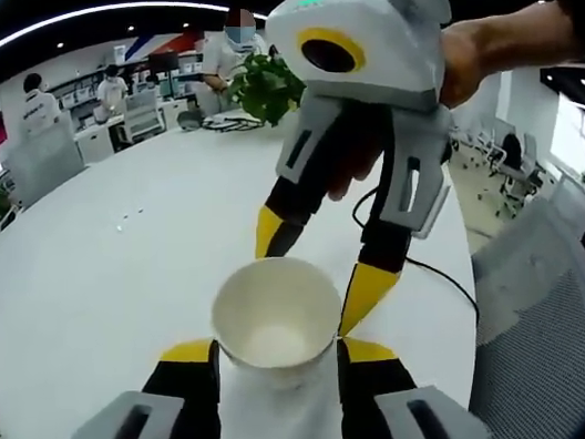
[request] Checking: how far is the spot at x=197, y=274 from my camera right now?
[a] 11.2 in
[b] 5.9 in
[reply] a
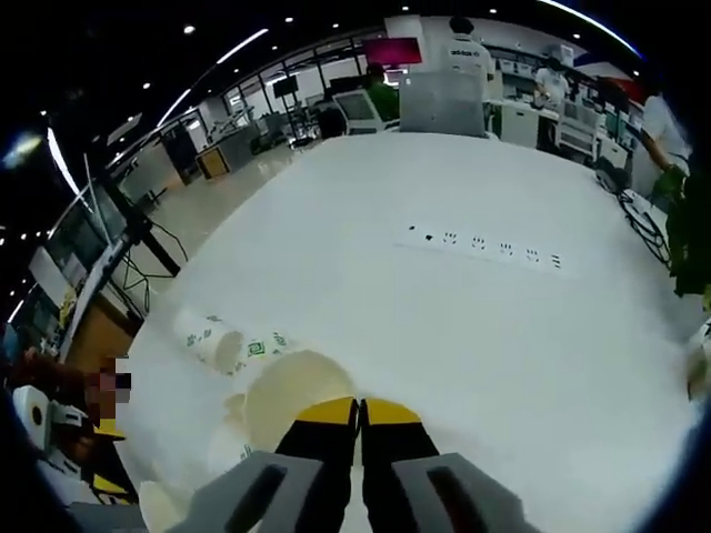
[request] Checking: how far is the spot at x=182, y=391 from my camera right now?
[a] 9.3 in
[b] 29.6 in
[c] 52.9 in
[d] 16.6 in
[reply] a
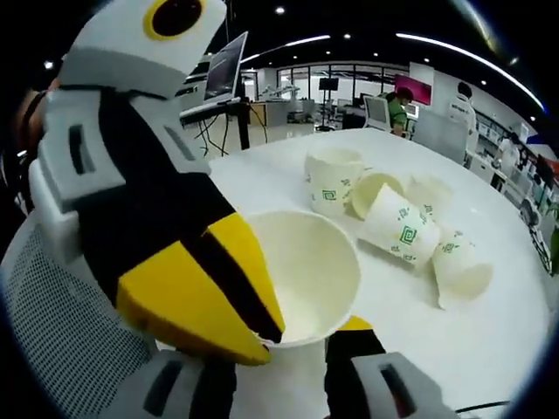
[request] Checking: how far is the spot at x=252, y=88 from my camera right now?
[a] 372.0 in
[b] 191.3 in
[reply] b
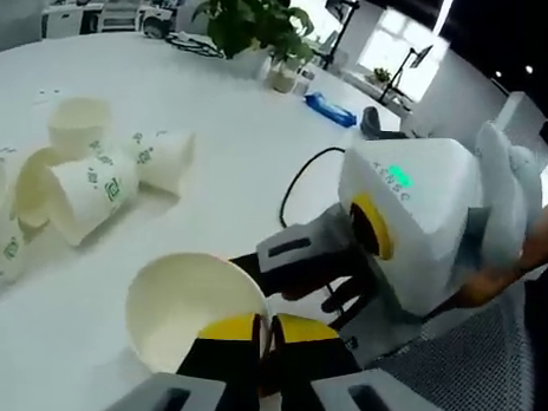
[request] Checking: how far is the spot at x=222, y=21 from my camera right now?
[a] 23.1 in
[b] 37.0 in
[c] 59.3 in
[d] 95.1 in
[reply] a
